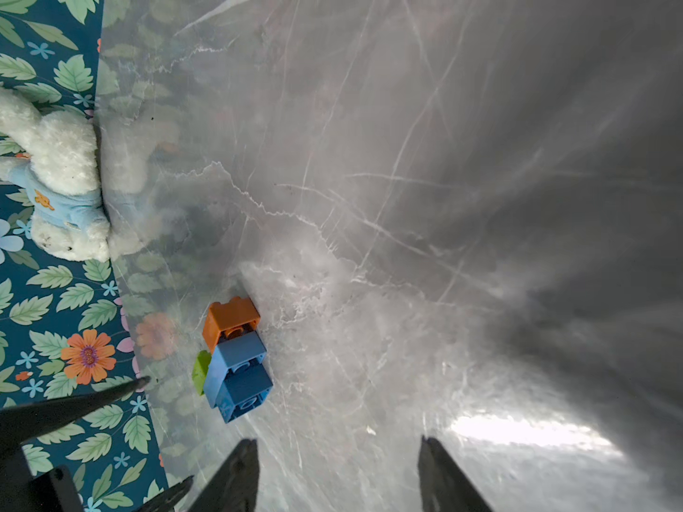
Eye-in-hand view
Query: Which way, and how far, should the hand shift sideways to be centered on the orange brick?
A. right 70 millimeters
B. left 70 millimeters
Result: B.
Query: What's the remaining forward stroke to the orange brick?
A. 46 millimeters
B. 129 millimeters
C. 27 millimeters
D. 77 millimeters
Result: B.
